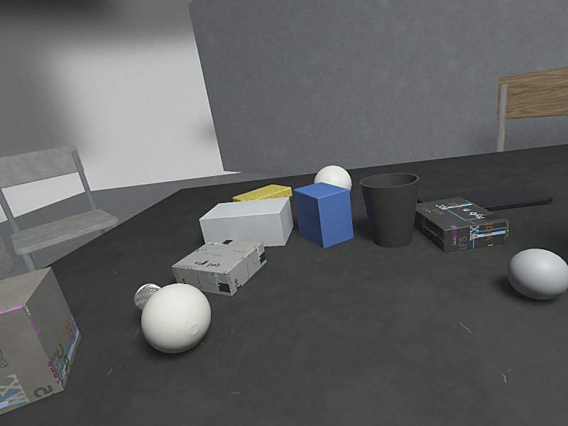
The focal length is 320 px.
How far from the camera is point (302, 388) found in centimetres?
20.8

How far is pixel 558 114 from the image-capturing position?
4.068 ft

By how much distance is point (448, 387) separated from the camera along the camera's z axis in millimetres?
193

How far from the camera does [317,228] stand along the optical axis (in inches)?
15.65

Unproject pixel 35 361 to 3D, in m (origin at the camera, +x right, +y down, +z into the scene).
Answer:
(-0.178, 0.106, 0.226)

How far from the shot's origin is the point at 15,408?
0.228m

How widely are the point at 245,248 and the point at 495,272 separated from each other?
0.836 feet

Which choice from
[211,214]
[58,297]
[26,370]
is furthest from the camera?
[211,214]

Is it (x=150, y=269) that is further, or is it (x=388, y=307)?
(x=150, y=269)

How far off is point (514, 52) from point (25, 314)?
2847 millimetres

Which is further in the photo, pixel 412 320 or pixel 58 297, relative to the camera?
pixel 58 297

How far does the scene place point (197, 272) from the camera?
33.7 centimetres

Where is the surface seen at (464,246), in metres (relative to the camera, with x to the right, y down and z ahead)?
(0.196, 0.037, 0.342)

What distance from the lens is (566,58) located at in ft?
6.467

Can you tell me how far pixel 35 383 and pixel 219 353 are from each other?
0.131 m

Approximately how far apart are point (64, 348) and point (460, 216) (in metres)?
0.410

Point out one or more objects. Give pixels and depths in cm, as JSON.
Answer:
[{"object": "box", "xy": [250, 221], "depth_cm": 42.3}, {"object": "bulb", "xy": [173, 316], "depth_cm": 23.4}, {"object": "cup", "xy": [390, 207], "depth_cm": 35.0}, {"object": "block", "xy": [324, 214], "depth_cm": 38.5}]

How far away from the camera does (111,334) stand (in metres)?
0.297
